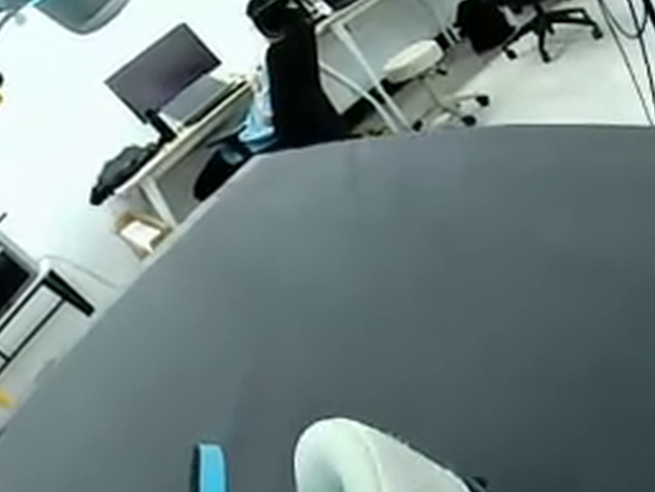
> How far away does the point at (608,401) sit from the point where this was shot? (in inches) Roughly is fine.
About 8 in.
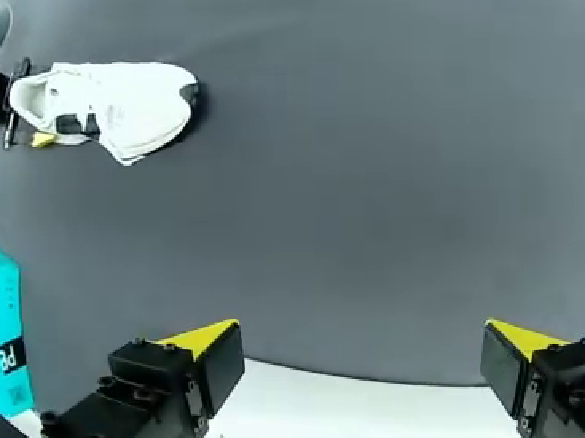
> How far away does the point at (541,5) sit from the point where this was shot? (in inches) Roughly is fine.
About 12 in.
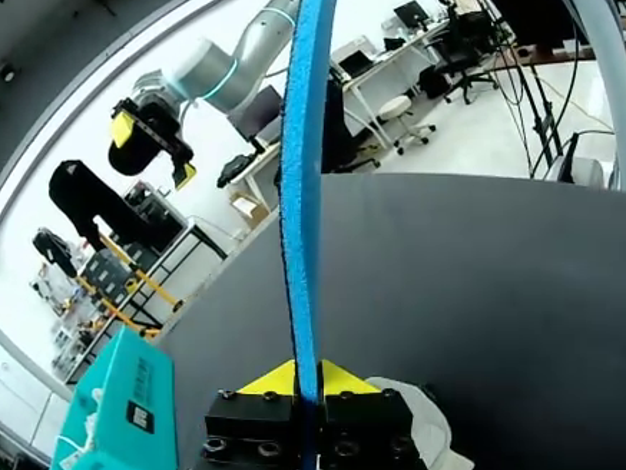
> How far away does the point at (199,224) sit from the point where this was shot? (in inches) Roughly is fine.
About 118 in.
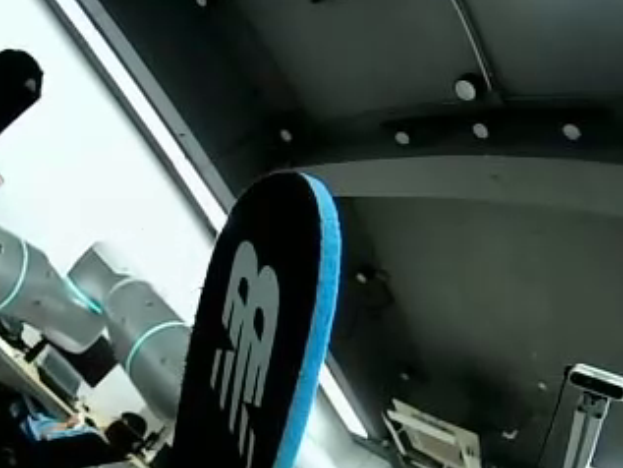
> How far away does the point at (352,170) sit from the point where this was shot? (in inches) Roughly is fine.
About 104 in.
